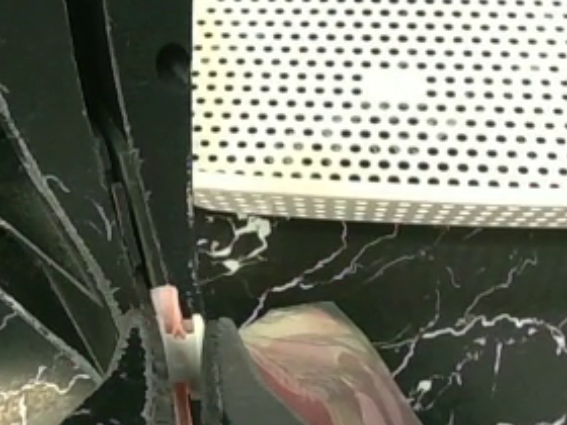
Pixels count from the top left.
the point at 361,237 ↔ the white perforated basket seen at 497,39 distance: 0.168 meters
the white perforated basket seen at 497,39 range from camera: 0.542 meters
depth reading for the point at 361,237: 0.490 meters
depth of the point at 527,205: 0.405 meters
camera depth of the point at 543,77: 0.529 meters
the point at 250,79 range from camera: 0.531 meters
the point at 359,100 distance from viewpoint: 0.524 meters
